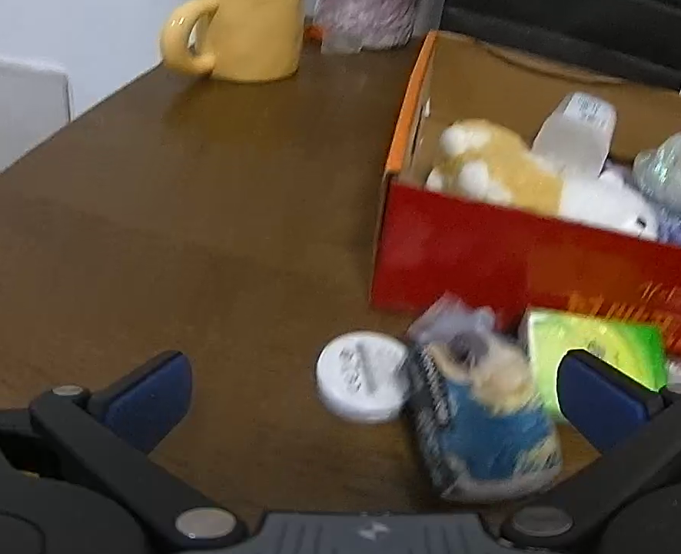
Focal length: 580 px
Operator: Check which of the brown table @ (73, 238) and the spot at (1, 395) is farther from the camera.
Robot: Probably the brown table @ (73, 238).
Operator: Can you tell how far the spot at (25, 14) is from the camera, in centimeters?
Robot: It's 76.7 cm away.
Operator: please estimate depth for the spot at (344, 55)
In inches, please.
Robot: Somewhere near 21.2 in.
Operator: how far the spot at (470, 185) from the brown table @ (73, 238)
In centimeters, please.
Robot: It comes to 20.7 cm.
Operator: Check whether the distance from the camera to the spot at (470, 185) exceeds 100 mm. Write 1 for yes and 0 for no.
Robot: 1
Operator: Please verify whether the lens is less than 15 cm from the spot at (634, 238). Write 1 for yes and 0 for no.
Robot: 0
